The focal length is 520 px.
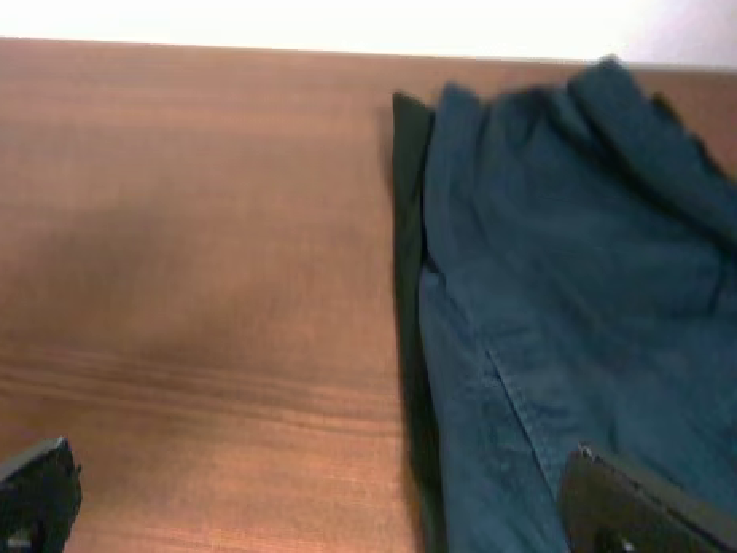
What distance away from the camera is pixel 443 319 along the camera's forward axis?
1.121ft

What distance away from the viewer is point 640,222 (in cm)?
41.6

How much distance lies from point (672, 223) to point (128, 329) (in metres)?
0.408

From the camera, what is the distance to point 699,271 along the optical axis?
0.387m

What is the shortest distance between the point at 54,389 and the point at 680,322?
409 mm

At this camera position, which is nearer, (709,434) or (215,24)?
(709,434)

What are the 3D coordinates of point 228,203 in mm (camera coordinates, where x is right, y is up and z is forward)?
(-116, 60, 416)

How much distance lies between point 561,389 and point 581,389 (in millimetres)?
12

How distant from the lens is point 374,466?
30.0 cm

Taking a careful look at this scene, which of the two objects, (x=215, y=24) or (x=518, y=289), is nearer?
(x=518, y=289)

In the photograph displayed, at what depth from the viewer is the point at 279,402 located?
1.045 ft

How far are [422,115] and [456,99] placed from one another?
0.145 feet

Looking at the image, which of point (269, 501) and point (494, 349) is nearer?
point (269, 501)

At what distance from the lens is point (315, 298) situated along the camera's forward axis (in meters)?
0.367

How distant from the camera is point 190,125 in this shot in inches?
18.64

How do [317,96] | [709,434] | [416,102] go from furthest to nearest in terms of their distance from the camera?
[317,96] > [416,102] > [709,434]

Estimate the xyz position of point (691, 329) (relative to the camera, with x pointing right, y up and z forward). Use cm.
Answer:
(20.9, -3.4, 35.5)

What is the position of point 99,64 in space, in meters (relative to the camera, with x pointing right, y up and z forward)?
(-0.287, 0.227, 0.524)

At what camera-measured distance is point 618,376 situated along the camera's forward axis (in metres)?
0.326

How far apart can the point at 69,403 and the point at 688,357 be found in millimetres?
388

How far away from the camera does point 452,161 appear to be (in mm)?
432

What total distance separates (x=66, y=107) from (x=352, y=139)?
285 millimetres

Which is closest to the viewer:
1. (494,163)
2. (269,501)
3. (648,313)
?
(269,501)
